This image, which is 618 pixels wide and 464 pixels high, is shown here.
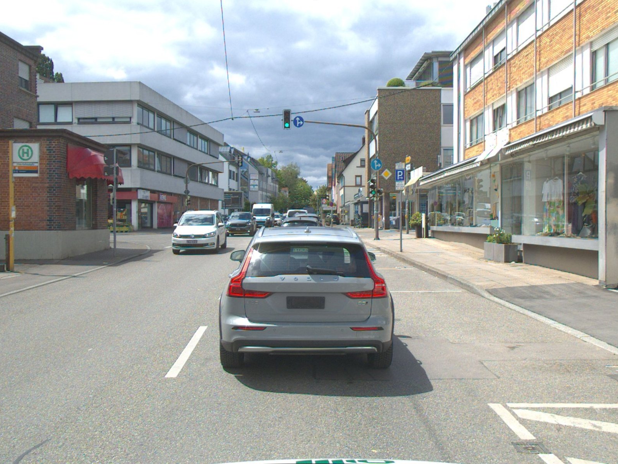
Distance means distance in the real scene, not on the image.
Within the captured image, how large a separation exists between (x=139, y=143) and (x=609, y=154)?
4693 cm

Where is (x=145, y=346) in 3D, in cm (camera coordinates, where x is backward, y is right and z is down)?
(-783, -205, 137)

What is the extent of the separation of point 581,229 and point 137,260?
14719mm

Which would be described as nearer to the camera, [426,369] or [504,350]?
[426,369]

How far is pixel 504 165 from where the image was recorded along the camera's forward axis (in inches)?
791

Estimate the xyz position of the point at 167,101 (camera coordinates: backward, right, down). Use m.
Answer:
(-61.21, -13.93, -12.24)

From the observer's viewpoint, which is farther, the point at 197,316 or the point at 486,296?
the point at 486,296

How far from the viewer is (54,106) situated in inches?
2178

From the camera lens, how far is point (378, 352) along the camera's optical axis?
19.2 feet

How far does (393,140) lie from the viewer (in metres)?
50.2

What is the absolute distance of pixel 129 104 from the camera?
54.5 m

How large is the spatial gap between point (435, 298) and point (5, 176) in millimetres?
15868

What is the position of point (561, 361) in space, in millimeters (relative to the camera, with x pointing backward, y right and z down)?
(-7099, 2878, 1401)

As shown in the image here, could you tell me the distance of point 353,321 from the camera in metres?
5.86

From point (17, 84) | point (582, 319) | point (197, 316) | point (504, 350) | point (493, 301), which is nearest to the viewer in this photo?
point (504, 350)

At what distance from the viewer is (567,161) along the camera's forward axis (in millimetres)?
19370

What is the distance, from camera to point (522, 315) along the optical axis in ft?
33.5

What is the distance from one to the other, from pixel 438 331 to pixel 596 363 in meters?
2.39

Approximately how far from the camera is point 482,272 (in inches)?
610

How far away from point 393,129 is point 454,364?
4457 cm

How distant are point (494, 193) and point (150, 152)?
41.0 meters

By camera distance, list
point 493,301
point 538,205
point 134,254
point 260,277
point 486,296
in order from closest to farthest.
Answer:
1. point 260,277
2. point 493,301
3. point 486,296
4. point 538,205
5. point 134,254

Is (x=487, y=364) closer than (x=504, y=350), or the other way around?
(x=487, y=364)
